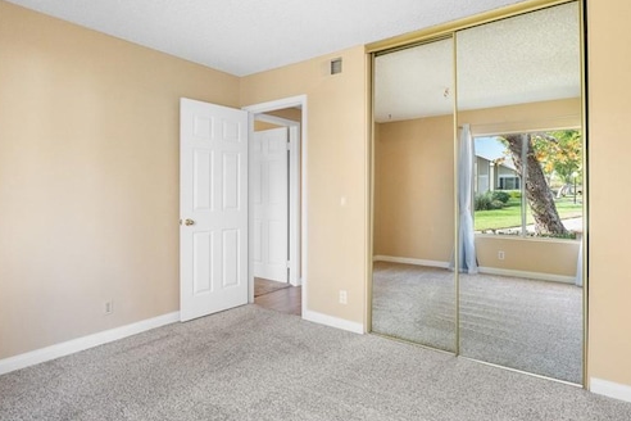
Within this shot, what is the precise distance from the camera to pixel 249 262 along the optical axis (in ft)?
14.4

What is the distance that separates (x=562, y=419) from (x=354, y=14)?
9.52ft

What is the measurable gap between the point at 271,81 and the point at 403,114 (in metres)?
1.49

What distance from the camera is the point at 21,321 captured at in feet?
9.02

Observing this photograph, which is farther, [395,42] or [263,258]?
[263,258]

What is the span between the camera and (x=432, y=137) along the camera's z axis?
3461 millimetres

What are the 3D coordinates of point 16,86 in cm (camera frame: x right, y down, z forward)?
(-215, -89, 266)

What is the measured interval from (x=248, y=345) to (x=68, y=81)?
2553 mm

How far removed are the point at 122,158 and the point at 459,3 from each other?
9.75 feet

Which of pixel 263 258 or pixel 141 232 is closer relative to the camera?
pixel 141 232

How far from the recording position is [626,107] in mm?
2298

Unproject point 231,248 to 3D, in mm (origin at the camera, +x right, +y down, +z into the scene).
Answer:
(-916, 405, 4166)

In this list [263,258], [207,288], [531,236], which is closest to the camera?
[531,236]

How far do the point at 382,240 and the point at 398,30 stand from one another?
188 cm

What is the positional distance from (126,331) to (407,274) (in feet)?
8.62

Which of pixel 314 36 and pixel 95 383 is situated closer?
pixel 95 383

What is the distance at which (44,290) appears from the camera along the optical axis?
2.86 m

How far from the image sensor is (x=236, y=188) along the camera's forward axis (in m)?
4.20

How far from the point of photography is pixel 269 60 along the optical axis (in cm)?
382

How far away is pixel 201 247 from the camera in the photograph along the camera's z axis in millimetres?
3893

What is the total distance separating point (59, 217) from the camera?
2.92 metres

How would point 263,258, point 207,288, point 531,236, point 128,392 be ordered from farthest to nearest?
point 263,258 > point 207,288 > point 531,236 > point 128,392

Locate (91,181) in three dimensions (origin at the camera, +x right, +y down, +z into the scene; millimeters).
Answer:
(-1838, -241, 3098)
